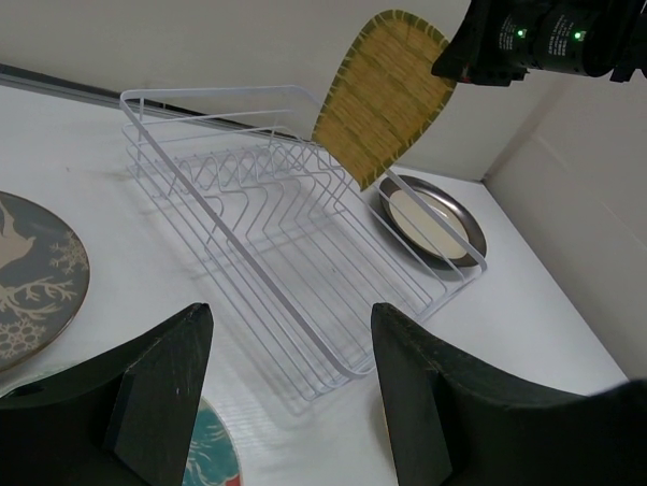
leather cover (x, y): Not in view.
the red-and-teal plate at (212,474) side relative to gripper (left/right): Left.
